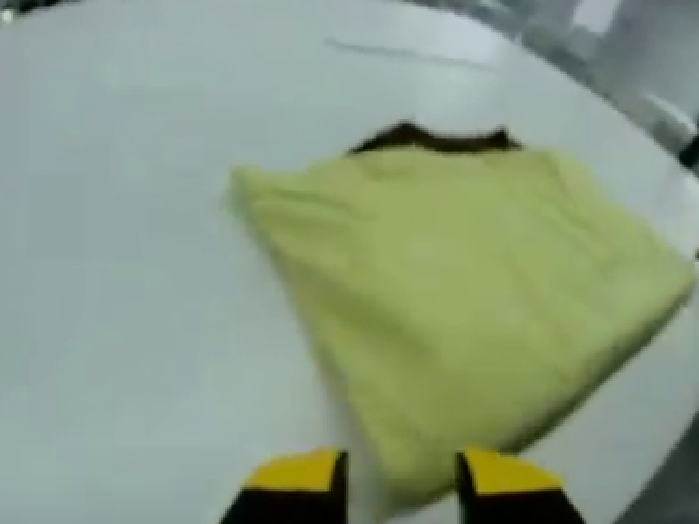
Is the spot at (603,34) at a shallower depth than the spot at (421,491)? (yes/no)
no

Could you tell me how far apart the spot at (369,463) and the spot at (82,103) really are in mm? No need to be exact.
The actual distance between the spot at (369,463) and the spot at (82,103) is close to 377mm.

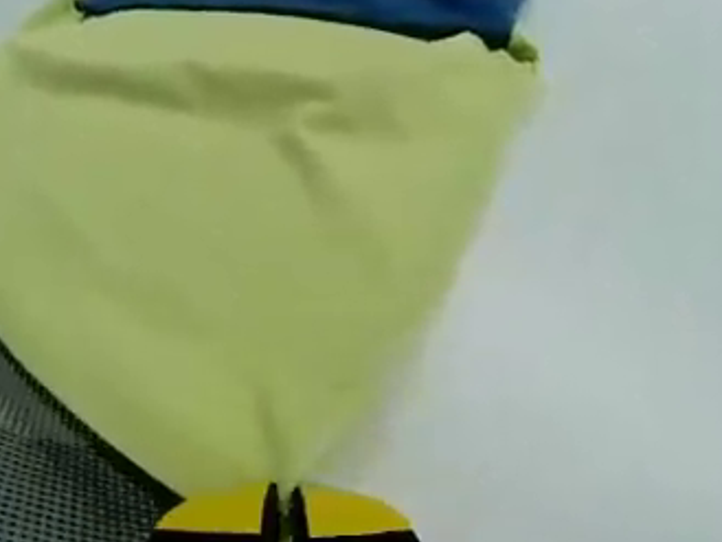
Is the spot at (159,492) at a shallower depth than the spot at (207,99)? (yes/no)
yes

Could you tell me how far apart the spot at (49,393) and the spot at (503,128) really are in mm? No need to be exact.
The actual distance between the spot at (49,393) and the spot at (503,128) is close to 224mm.

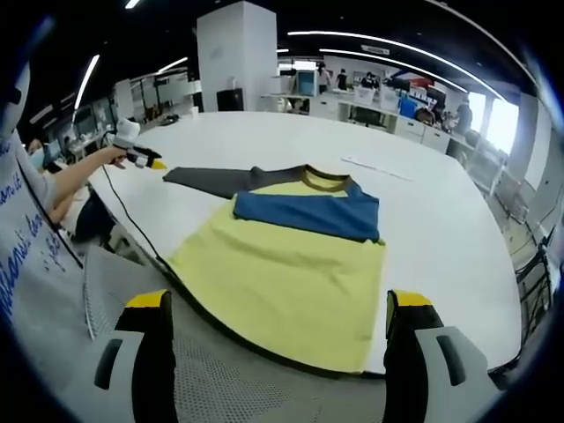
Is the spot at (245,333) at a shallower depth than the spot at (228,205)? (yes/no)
yes

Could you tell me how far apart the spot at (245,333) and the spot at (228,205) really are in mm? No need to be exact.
The actual distance between the spot at (245,333) and the spot at (228,205) is close to 278mm.

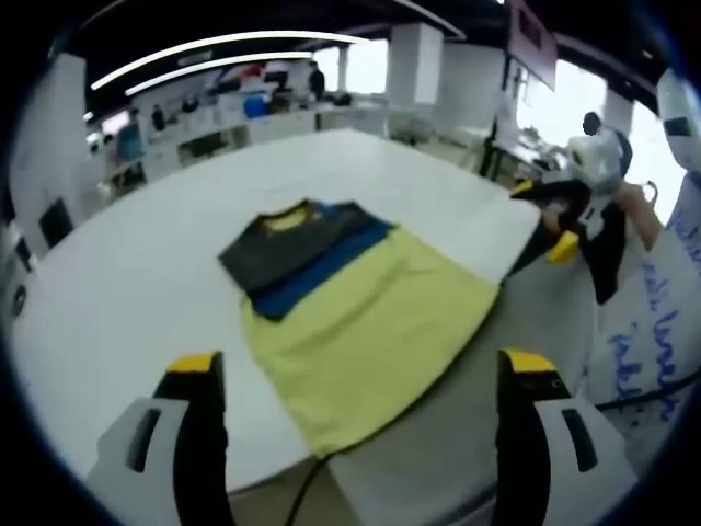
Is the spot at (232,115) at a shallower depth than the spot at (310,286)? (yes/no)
no

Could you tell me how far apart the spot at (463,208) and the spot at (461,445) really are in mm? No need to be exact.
The actual distance between the spot at (463,208) and the spot at (461,445) is close to 561mm.

